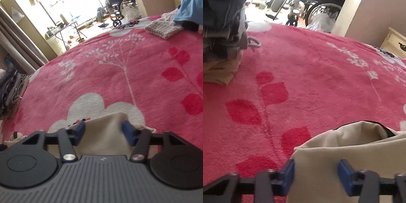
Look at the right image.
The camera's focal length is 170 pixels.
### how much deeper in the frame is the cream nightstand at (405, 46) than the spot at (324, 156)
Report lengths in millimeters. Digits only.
1195

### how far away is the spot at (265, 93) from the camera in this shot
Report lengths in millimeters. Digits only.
256

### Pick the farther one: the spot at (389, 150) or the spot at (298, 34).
spot at (298, 34)

